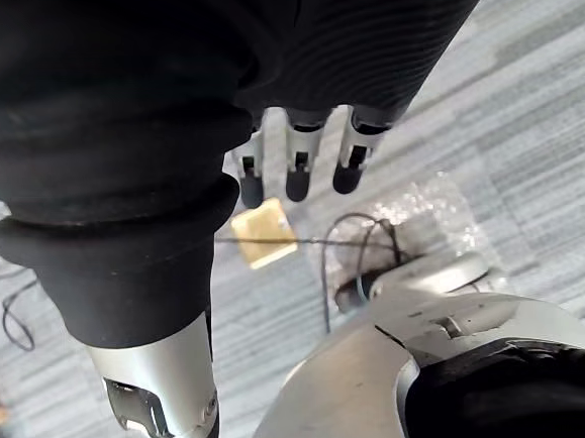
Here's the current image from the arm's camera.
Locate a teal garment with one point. I can't spot any teal garment.
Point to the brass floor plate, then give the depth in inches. (x=262, y=237), 26.0 inches
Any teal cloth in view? no
